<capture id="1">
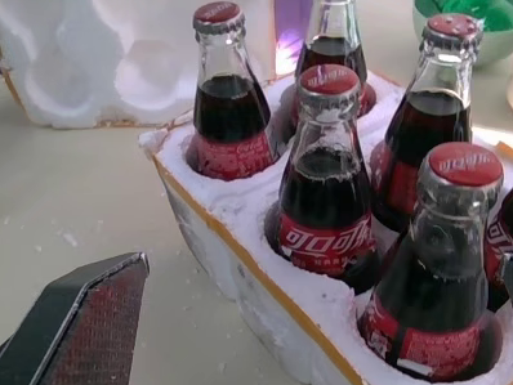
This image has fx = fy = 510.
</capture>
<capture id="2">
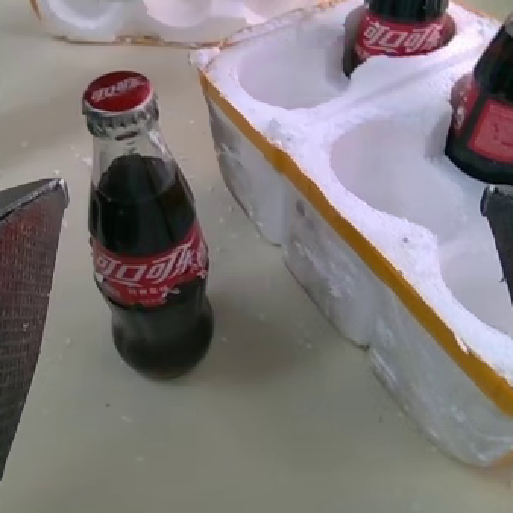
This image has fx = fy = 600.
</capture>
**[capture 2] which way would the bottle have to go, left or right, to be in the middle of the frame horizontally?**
right

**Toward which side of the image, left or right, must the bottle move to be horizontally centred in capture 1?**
left

